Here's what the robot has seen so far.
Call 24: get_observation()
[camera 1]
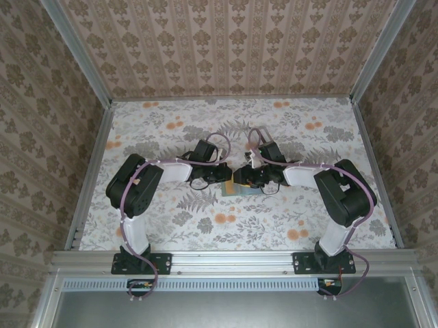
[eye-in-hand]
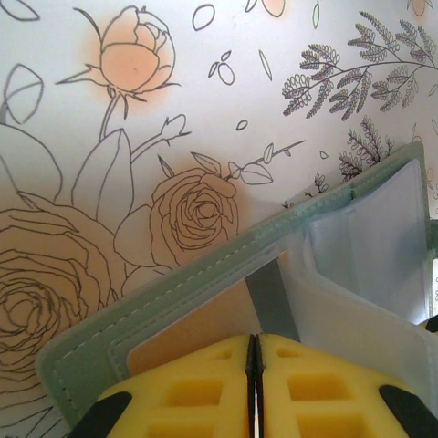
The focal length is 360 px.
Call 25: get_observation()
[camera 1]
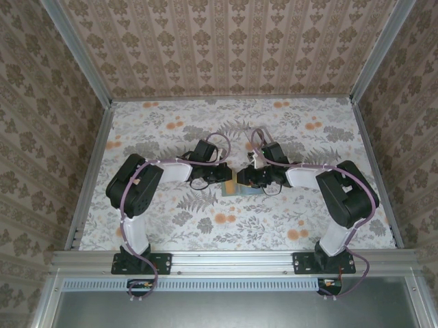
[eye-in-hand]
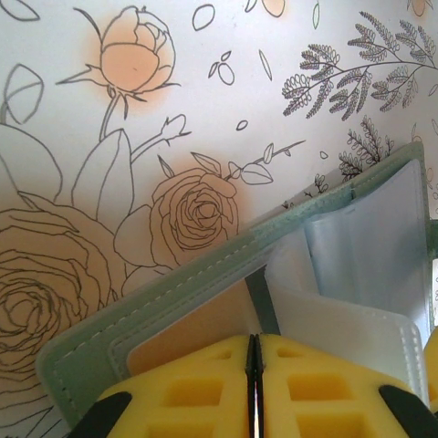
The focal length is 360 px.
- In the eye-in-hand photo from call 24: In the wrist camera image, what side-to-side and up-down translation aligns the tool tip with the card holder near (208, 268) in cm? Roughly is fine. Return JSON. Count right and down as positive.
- {"right_cm": -1, "down_cm": -2}
